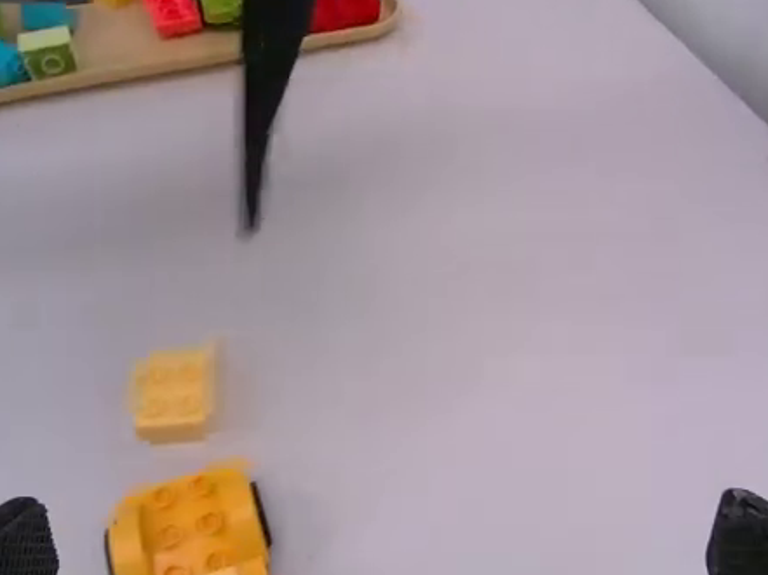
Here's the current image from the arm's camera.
distance from camera to the block at x=46, y=47? In cm, please. Answer in JSON. -> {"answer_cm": 43.7}
What would you say the width of the block at x=46, y=47 is? In cm, please. Answer in JSON. -> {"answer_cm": 3.0}
